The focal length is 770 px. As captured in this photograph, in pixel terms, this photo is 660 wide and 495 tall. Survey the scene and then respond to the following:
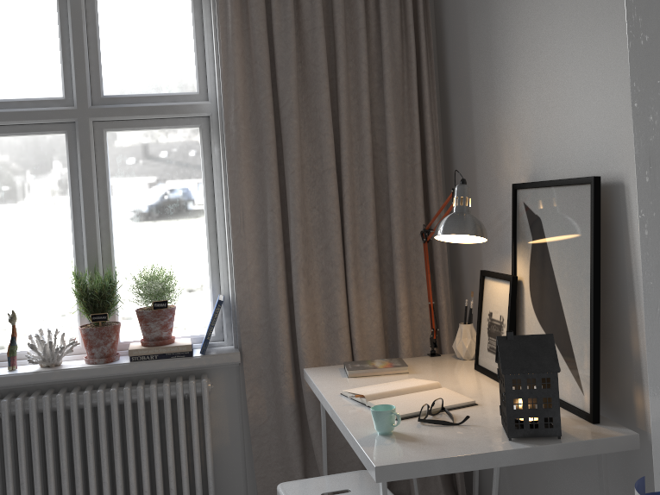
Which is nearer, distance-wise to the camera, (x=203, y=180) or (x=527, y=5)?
(x=527, y=5)

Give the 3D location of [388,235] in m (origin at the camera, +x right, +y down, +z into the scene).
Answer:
(0.23, -0.05, 3.05)

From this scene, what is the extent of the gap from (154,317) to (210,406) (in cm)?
42

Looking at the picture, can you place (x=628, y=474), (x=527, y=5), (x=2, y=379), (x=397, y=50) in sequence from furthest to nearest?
(x=397, y=50) > (x=2, y=379) > (x=527, y=5) > (x=628, y=474)

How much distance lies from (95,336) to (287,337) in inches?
28.3

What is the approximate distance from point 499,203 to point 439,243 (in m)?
0.42

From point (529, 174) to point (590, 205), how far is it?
477 millimetres

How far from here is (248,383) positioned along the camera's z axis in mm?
2971

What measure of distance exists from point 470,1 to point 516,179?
2.37 feet

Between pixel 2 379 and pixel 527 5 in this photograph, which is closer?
pixel 527 5

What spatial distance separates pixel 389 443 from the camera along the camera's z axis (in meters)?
1.87

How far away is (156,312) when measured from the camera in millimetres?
2897

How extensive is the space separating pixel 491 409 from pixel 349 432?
41 cm

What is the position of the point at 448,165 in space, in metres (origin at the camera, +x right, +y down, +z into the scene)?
(0.48, -0.34, 3.10)

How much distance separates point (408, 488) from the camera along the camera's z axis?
3.03 m

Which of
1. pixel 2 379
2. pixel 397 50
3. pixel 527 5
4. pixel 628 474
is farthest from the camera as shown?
pixel 397 50

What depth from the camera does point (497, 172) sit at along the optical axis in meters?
2.62

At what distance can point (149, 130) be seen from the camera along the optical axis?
10.0 ft

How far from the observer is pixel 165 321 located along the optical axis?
2.92 metres

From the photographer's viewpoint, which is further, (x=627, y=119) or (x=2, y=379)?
(x=2, y=379)

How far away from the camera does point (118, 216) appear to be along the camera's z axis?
3043mm

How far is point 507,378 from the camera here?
5.99 feet

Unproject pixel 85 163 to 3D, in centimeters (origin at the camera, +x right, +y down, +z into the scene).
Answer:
(-95, -33, 296)
